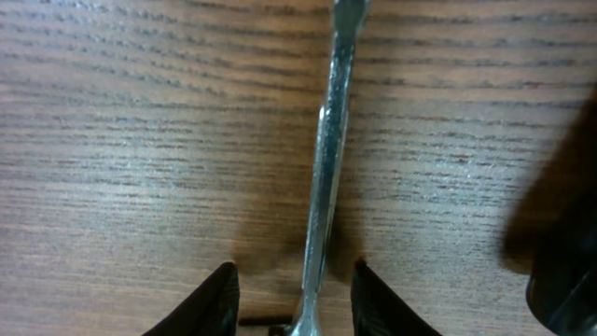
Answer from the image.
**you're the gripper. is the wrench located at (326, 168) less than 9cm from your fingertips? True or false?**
true

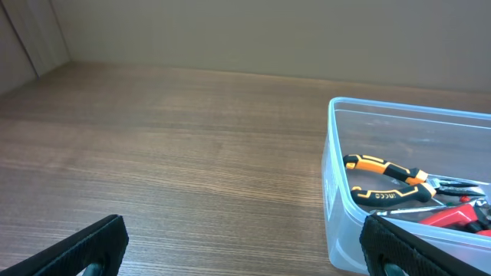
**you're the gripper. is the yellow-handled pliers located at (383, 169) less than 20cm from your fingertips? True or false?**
false

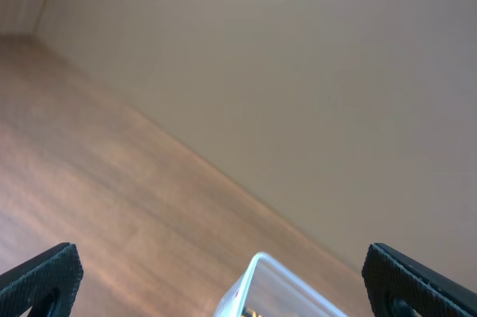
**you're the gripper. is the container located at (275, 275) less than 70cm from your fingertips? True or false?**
true

